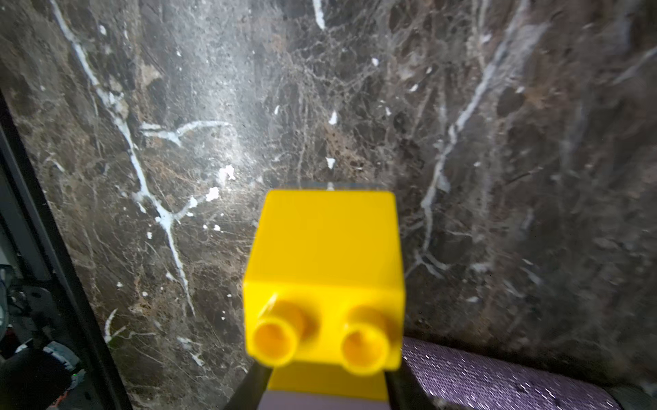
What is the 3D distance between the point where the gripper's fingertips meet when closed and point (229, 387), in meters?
0.26

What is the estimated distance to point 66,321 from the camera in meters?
0.26

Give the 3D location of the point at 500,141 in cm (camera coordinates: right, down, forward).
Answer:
(11.8, -4.4, 15.6)

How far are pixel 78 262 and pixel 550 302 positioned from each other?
43.7 centimetres

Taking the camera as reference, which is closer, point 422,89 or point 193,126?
point 422,89

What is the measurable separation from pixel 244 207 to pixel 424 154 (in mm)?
144

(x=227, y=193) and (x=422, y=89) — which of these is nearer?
(x=422, y=89)

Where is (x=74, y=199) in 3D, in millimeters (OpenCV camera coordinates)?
(-223, -9, 204)

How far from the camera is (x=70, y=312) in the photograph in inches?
10.22

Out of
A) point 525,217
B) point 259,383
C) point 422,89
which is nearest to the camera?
point 259,383

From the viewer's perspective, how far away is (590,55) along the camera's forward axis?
13.5 cm

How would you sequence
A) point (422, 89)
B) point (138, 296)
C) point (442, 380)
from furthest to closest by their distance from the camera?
point (138, 296) → point (442, 380) → point (422, 89)

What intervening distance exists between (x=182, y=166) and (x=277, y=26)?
0.12 meters

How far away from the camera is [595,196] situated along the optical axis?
0.16 m

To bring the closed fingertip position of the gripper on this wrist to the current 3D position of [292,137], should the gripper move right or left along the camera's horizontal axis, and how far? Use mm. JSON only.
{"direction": "left", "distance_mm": 25}

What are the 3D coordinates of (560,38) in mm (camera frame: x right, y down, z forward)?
(137, -94, 134)

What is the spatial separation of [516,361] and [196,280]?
12.40 inches

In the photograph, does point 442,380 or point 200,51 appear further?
point 442,380

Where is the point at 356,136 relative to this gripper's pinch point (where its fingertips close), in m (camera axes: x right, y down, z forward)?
(0.021, -0.100, 0.068)

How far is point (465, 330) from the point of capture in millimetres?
212

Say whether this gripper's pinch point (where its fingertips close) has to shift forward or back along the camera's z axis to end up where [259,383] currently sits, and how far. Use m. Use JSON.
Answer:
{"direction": "back", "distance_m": 0.030}

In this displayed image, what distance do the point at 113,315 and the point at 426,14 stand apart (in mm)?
379

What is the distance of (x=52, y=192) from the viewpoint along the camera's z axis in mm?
203

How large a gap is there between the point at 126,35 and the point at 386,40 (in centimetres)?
17.4

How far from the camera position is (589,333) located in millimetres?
200

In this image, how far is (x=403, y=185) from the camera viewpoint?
172 millimetres

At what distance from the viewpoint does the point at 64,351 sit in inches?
10.28
